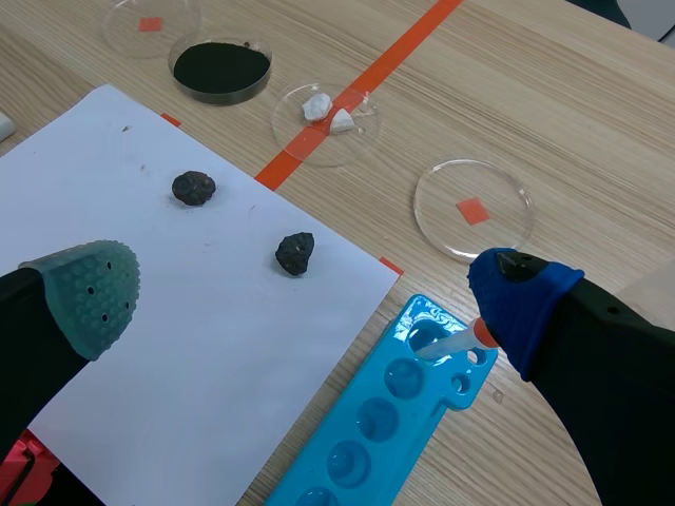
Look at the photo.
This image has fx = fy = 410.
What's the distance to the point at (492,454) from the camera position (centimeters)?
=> 23.9 centimeters
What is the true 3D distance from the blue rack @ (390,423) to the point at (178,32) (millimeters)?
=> 373 millimeters
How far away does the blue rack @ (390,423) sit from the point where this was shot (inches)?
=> 8.6 inches
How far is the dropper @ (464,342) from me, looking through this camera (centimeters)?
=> 17.0 centimeters
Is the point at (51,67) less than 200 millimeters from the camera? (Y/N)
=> N
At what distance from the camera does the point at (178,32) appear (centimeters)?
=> 37.2 centimeters
